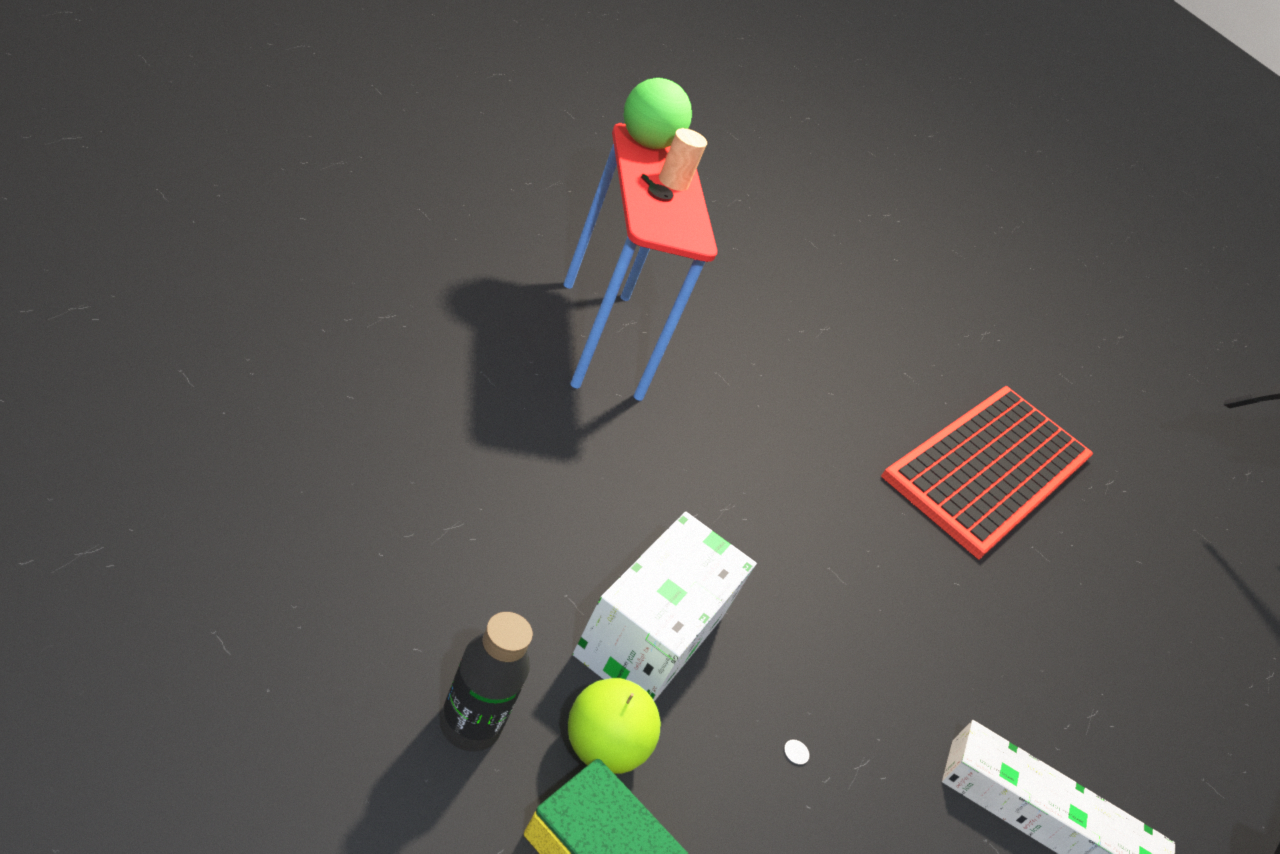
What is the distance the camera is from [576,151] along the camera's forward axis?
4.700 feet

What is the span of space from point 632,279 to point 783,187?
0.460m

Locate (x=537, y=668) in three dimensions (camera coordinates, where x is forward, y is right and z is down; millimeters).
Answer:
(822, -78, 184)

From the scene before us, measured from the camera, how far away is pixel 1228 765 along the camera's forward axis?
0.998m

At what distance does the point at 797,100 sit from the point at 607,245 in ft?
2.281

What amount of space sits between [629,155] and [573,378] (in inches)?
8.83

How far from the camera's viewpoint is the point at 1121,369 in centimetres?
150.1

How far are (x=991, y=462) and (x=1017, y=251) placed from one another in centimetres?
59.6

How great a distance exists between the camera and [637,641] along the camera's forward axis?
2.606 ft

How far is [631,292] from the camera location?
3.978ft

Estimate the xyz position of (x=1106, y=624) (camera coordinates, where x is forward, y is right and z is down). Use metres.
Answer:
(1.087, 0.470, 0.199)

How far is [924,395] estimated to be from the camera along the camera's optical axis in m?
1.283

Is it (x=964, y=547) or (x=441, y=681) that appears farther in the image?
(x=964, y=547)

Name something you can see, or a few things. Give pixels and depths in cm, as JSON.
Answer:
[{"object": "key", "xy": [658, 190], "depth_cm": 101.1}, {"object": "coin", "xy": [796, 752], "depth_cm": 84.3}]

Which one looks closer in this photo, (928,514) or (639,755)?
(639,755)

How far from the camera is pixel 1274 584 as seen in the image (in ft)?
4.069

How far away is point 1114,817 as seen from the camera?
2.822 feet

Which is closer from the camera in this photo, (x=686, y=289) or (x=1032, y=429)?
(x=686, y=289)
